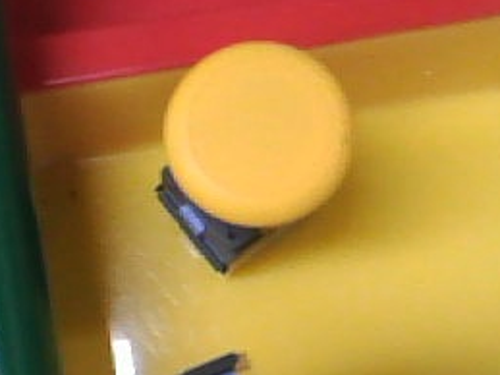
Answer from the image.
how wide the yellow button @ (259, 115) is?
Answer:
3.6 cm
How far into the scene is the yellow button @ (259, 115), counting from the camera?
Answer:
18.9 cm
